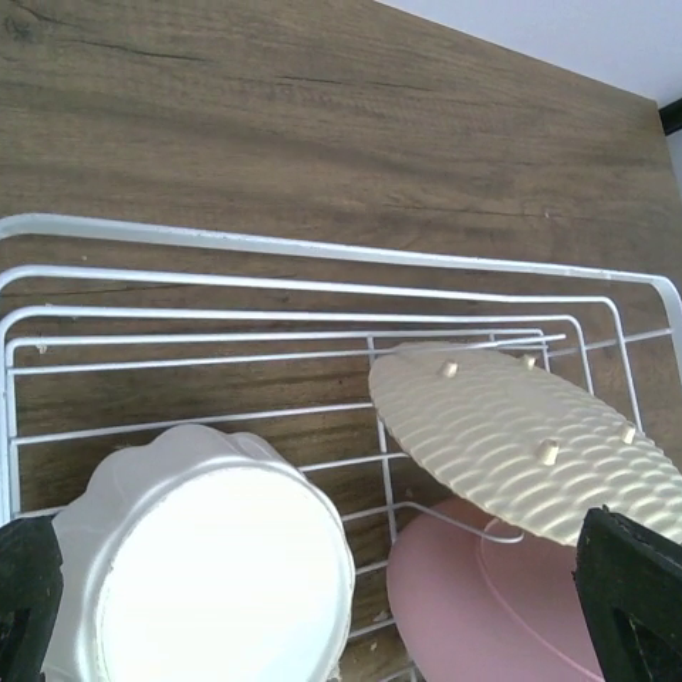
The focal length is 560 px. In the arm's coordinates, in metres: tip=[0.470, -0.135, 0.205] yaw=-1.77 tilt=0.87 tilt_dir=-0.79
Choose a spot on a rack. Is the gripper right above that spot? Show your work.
Rack: pixel (269, 334)
Where the gripper would land: (83, 514)
Offset right in the image ≈ 0.094 m
Offset up in the image ≈ 0.097 m
Image right, in the arm's axes = (cos(yaw), sin(yaw)) = (cos(-1.77), sin(-1.77)) = (-0.198, -0.980)
Image up, in the arm's axes = (-sin(yaw), cos(yaw)) = (0.980, -0.198)
Move = offset right × image right + offset up × image up = 0.094 × (-0.198, -0.980) + 0.097 × (0.980, -0.198) = (0.076, -0.111) m
New position = tip + move = (0.470, -0.135) + (0.076, -0.111) = (0.546, -0.246) m
Length of the move = √(0.076² + (-0.111)²) = 0.135 m
Lined up (within 0.02 m)? 0.135 ≥ 0.02, so no
